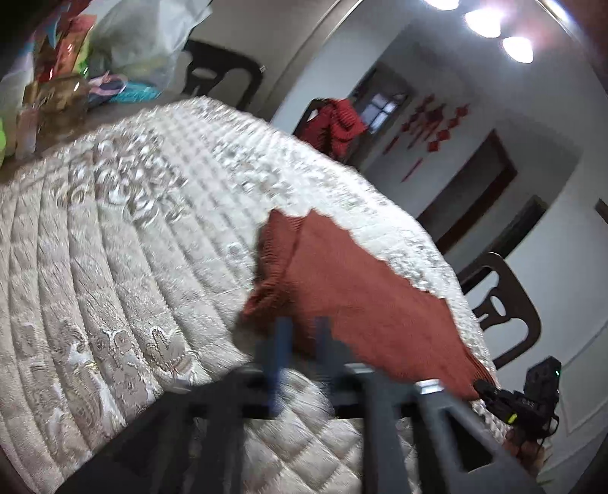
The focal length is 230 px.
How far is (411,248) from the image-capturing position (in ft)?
1.679

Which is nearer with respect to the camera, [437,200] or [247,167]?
[247,167]

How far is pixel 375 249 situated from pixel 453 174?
2394 millimetres

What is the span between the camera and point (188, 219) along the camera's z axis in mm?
193

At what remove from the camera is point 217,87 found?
1.977 feet

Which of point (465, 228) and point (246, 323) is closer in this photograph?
point (246, 323)

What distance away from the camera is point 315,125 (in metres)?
1.085

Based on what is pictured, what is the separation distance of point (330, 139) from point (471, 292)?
4.677 feet

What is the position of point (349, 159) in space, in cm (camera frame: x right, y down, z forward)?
(28.6, -59.4, 126.4)

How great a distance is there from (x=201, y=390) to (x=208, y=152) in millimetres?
323

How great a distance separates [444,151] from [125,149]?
2.827 metres

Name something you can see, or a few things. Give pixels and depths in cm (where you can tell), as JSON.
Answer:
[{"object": "red garment", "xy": [334, 125], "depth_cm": 107.7}, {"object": "rust-red knit sweater", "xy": [364, 300]}, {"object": "cream quilted cover", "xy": [133, 247], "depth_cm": 14.1}]

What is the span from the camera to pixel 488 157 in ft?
6.635

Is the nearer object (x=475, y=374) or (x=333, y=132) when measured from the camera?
(x=475, y=374)

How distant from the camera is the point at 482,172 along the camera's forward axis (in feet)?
7.210

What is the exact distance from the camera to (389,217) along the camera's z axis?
0.582 m

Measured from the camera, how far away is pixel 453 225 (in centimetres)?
266.8

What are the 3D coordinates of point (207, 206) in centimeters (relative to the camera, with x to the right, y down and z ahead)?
(-9.4, -5.4, 21.8)
